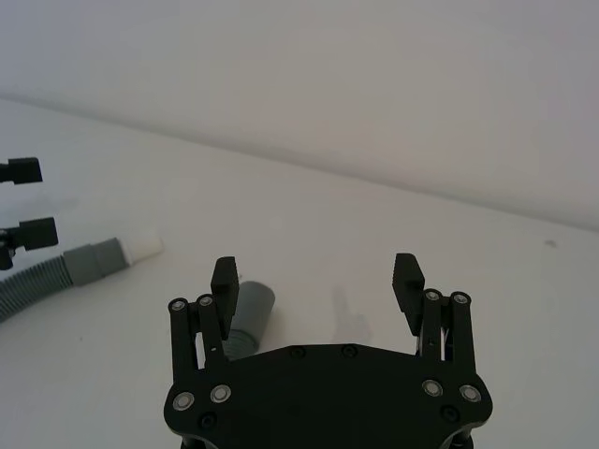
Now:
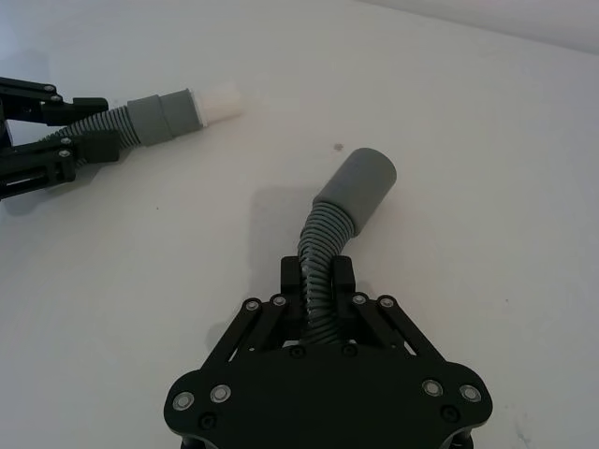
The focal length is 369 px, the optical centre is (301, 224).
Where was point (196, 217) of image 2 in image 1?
[117, 343]
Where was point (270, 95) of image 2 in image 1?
[186, 237]
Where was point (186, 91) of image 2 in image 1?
[114, 239]
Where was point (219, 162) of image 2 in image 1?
[140, 295]
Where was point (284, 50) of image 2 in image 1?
[199, 199]
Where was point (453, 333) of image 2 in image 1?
hidden
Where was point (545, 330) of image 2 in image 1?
hidden
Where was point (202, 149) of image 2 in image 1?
[127, 284]
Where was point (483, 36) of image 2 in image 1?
[349, 184]
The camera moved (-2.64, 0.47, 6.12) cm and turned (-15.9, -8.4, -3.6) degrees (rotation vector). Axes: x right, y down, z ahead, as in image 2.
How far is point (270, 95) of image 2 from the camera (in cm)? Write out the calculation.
Match in image 1: (186, 237)
Lens distortion: small
Without the rotation = (186, 237) rotated by (15.9, 8.4, 3.6) degrees = (243, 128)
Disparity in y = 128 - 95 = 33 px
Pixels from centre = 128 - 224 = -96 px
Depth = (focal length * move down - pixels from centre * move ahead) / disparity = (369 * 0.47 - (-96) * 6.12) / 33 = (173.43 - (-587.52)) / 33 = 760.95 / 33 = 23.1 cm
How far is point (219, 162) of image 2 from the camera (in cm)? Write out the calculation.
Match in image 1: (140, 295)
Lens distortion: small
Without the rotation = (140, 295) rotated by (15.9, 8.4, 3.6) degrees = (202, 183)
Disparity in y = 183 - 162 = 21 px
Pixels from centre = 183 - 224 = -41 px
Depth = (focal length * move down - pixels from centre * move ahead) / disparity = (369 * 0.47 - (-41) * 6.12) / 21 = (173.43 - (-250.92)) / 21 = 424.35 / 21 = 20.2 cm
